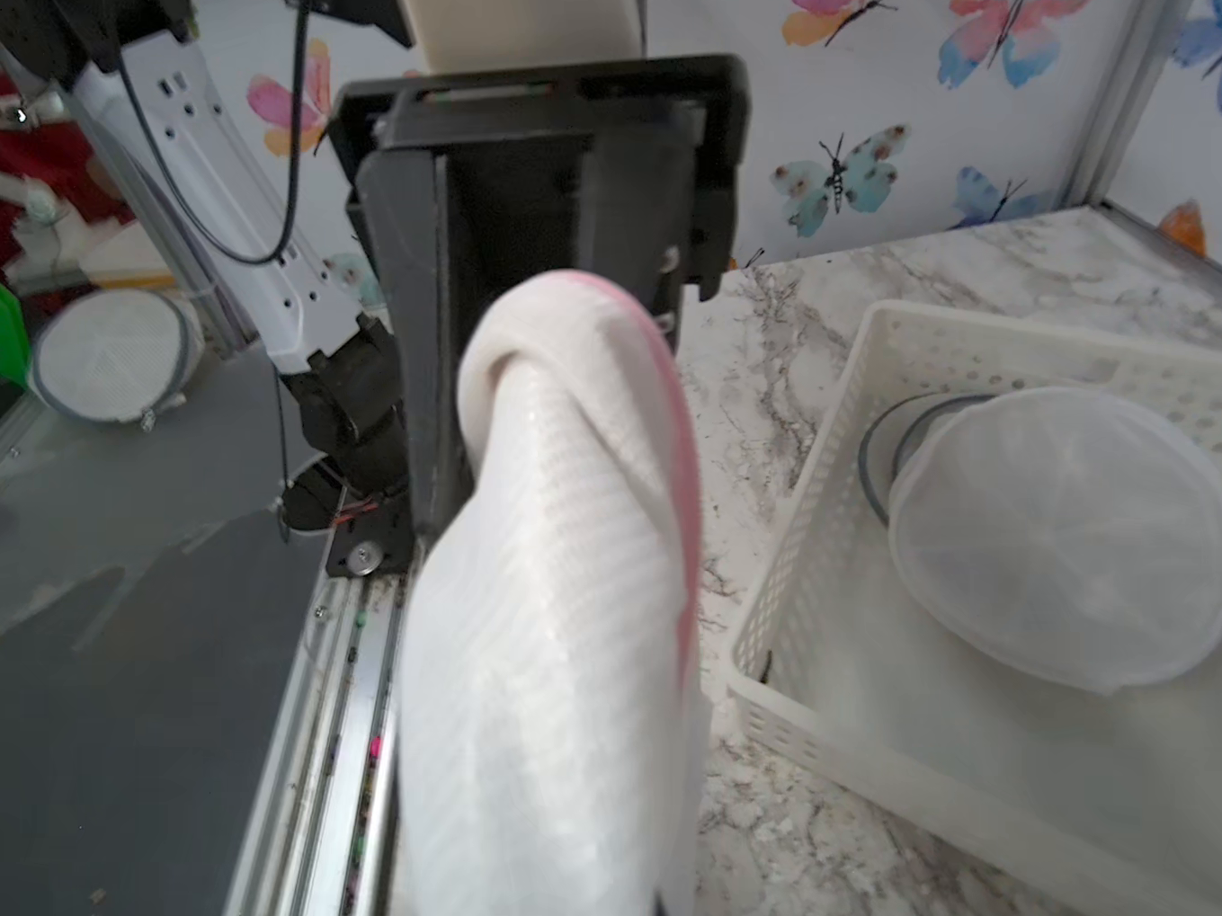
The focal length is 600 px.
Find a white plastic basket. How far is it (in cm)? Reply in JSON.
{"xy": [1194, 805], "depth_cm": 29.6}
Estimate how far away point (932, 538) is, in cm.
38.5
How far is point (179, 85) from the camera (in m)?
0.350
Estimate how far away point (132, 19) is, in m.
0.331
